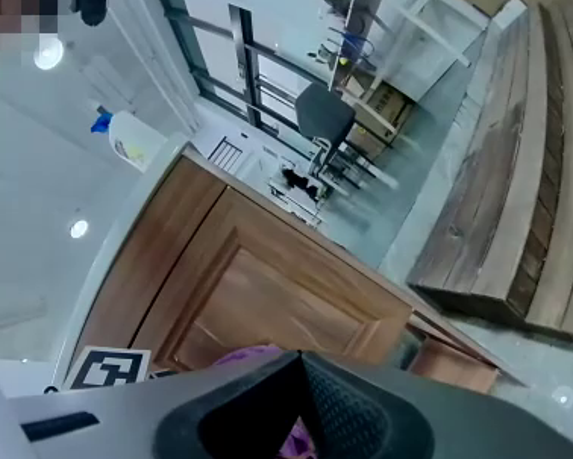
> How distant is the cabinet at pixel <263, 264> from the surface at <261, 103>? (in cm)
Approx. 496.2 centimeters.
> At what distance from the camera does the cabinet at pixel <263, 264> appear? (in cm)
Approx. 26.7 centimeters.
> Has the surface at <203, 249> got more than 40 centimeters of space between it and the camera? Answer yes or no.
No.
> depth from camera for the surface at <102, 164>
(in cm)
Approx. 425.3 centimeters.
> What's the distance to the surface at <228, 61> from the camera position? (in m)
Approx. 3.765 meters.
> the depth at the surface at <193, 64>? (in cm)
Approx. 443.3 centimeters.
